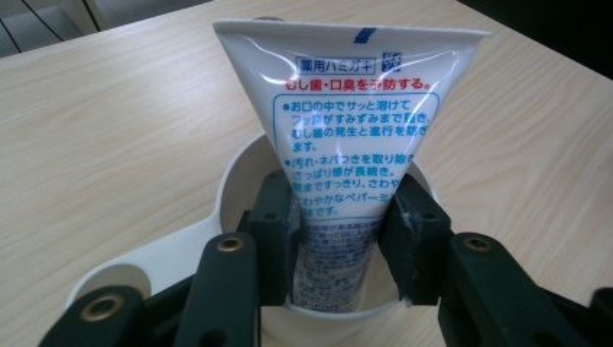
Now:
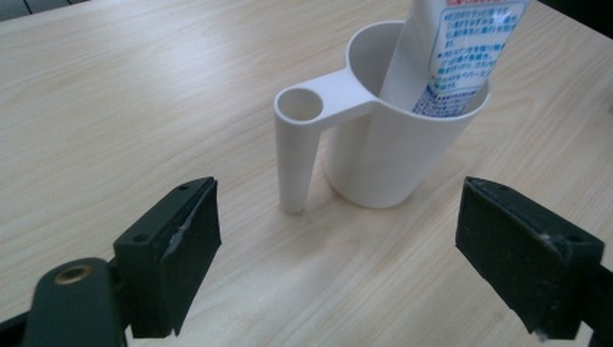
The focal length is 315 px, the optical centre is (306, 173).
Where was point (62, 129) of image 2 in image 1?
out of view
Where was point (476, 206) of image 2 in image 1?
on the gripper
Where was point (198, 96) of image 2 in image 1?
[108, 179]
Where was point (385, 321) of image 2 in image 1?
out of view
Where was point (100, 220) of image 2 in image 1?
out of view
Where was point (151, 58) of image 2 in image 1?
[61, 129]
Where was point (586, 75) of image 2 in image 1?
[591, 132]
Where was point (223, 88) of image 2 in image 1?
[141, 167]
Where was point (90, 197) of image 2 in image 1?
out of view
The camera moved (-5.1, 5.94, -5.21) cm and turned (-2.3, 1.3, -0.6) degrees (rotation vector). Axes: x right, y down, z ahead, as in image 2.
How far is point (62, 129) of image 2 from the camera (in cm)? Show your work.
Match in image 1: out of view, so can't triangulate
Depth ≈ 23.4 cm
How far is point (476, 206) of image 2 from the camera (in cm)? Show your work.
Match in image 1: it moves with the camera, so can't triangulate
Depth ≈ 8.7 cm
